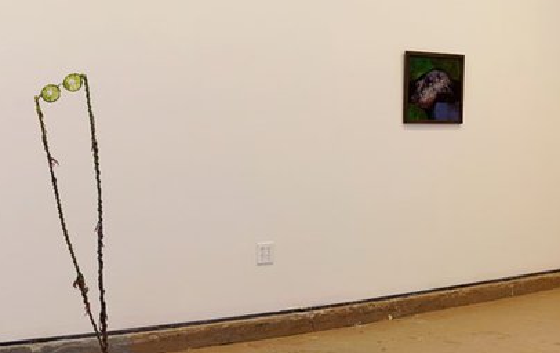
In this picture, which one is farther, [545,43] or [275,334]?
[545,43]

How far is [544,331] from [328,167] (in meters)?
1.53

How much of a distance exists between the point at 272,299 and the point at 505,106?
223 centimetres

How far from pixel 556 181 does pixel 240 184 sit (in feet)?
8.98

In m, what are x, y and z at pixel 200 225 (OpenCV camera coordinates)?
(-0.41, 0.26, 6.51)

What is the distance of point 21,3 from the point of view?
233 inches

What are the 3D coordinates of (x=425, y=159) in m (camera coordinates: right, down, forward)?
(0.89, -0.11, 7.50)

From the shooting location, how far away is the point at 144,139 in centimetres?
629

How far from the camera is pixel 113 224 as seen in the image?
245 inches

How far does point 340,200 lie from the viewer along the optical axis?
23.2 feet

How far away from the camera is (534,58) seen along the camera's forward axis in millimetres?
8174

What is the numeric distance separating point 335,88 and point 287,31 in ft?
1.53

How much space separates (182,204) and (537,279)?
2.88 m

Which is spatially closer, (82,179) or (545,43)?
(82,179)

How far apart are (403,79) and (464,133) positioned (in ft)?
2.12

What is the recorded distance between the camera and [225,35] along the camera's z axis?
655 centimetres

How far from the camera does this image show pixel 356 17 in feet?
23.3

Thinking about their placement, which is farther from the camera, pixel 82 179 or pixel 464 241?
pixel 464 241

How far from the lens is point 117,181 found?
6231 millimetres

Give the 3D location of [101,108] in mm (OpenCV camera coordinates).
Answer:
(-870, -335, 6155)

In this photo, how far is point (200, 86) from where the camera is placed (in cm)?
646
